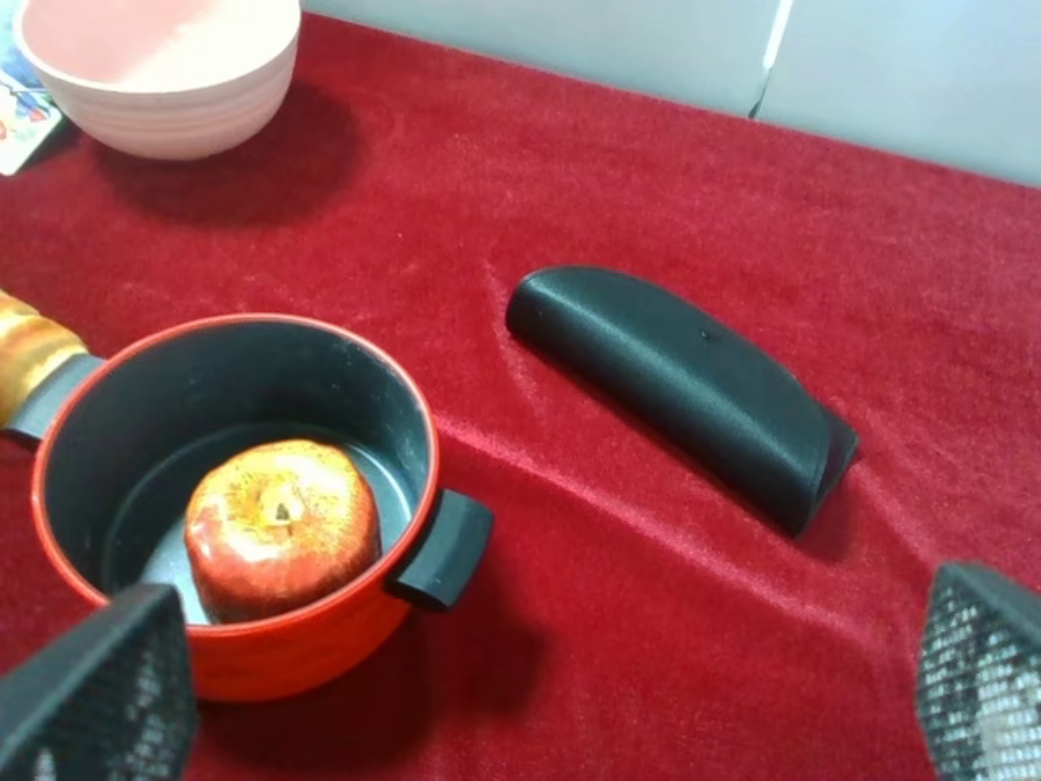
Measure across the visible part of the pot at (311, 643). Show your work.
Actual span ~ 16.3 cm
Edge pixels: (31, 491), (492, 525)
Span in pixels = sqrt((492 - 31)**2 + (525 - 491)**2) = 462 px
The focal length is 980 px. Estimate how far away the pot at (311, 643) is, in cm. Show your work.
Distance = focal length * actual span / span in pixels = 980 * 16.3 / 462 = 34.6 cm
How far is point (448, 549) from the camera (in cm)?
35.6
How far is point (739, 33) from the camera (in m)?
0.633
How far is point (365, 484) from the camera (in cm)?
36.8
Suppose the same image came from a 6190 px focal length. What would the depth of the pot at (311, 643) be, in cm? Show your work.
Distance = focal length * actual span / span in pixels = 6190 * 16.3 / 462 = 218.4 cm
